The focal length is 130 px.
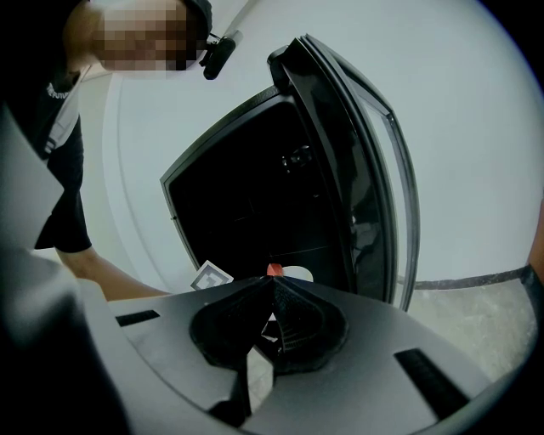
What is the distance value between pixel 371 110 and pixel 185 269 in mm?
854

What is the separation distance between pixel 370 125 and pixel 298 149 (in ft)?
0.34

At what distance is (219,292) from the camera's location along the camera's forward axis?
0.221 ft

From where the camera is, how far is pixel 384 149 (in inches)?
6.61

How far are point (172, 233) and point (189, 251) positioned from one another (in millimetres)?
377

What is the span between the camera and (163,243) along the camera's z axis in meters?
0.50

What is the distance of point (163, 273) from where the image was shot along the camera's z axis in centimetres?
47.4

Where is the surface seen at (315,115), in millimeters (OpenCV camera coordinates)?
(48, -111, 120)

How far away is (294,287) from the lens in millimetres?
80

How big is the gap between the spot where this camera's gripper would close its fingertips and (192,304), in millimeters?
64

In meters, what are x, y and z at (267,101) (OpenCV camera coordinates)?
(-0.008, -0.152, 0.139)

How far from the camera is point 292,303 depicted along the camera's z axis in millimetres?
77

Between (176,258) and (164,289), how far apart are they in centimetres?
16.7

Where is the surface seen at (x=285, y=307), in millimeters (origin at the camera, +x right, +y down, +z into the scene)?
(9, 70, 85)

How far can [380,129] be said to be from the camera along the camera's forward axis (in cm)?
16.0

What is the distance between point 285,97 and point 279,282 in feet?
0.68

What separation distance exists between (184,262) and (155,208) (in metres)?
0.29

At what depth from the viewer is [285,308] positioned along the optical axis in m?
0.09

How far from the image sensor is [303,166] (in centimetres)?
19.7
